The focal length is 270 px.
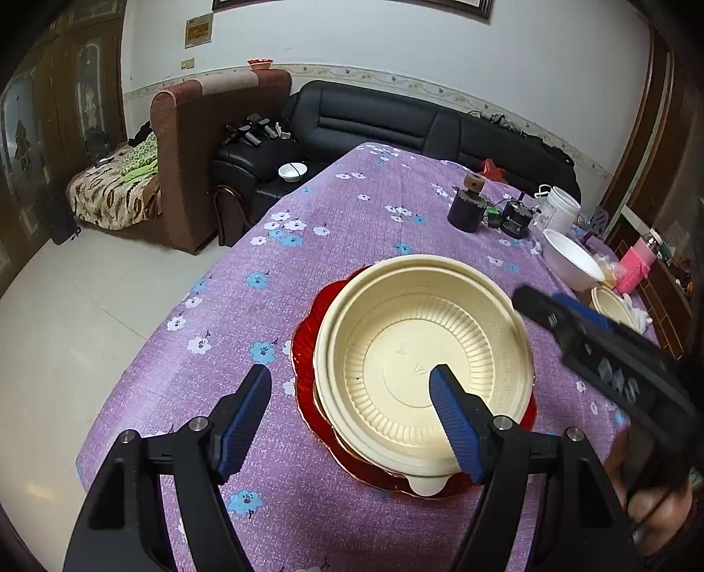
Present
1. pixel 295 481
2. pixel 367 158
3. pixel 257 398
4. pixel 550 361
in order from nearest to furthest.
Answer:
pixel 257 398 → pixel 295 481 → pixel 550 361 → pixel 367 158

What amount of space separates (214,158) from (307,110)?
61.0 cm

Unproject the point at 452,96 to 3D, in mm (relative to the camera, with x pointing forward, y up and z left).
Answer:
(1223, 1212, -613)

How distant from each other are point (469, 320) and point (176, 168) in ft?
4.19

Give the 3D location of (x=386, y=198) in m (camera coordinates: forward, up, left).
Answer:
(0.440, 0.168, -0.060)

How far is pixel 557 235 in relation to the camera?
1.340ft

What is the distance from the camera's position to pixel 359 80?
4.251ft

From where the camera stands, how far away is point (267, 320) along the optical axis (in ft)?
0.78

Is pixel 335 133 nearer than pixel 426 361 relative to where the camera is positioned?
No

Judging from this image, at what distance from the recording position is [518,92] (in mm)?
1049

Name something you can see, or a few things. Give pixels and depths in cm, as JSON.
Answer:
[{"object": "purple tablecloth", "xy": [353, 221], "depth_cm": 36.9}]

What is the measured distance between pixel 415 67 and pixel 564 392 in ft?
5.78

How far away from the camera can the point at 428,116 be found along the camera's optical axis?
46.95 inches

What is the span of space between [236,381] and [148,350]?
0.10 m

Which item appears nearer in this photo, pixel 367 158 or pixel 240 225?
pixel 367 158

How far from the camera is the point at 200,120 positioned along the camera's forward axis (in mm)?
871

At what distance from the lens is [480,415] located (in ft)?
0.26

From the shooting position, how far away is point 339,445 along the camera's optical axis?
14.0 cm
